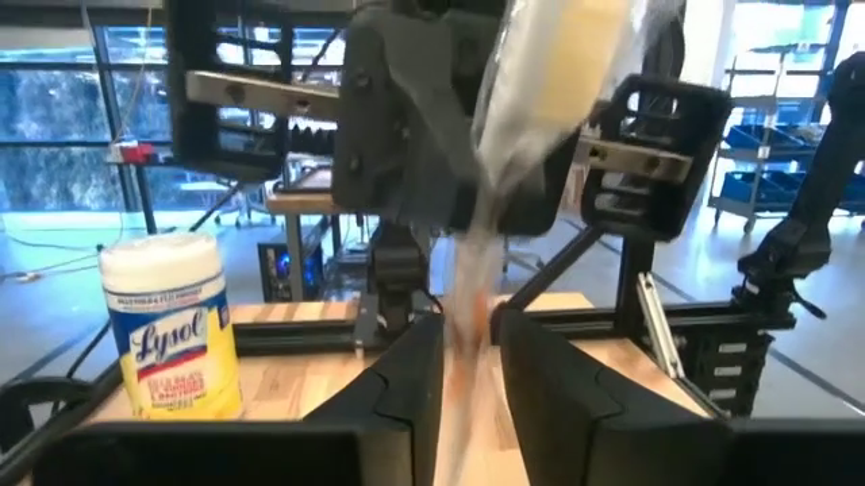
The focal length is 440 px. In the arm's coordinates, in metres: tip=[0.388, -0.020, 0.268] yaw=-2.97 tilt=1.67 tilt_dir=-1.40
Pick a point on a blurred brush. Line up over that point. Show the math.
Blurred brush: pixel (473, 324)
Where the gripper would land: (475, 323)
Gap right in the picture ≈ -0.001 m
Gap up in the picture ≈ -0.008 m
Picture right, in the arm's axes = (cos(yaw), sin(yaw)) = (cos(-2.97), sin(-2.97)) = (-0.985, -0.171)
Picture up, in the arm's axes = (-sin(yaw), cos(yaw)) = (0.171, -0.985)
Move = gap right · picture right + gap up · picture up = -0.001 · (-0.985, -0.171) + (-0.008) · (0.171, -0.985) = (0.000, 0.008) m
Goal = tip + move = (0.388, -0.020) + (0.000, 0.008) = (0.388, -0.012) m
Distance to move = √(0.000² + 0.008²) = 0.008 m
Lined up before the move (within 0.02 m)? 0.008 < 0.02, so yes
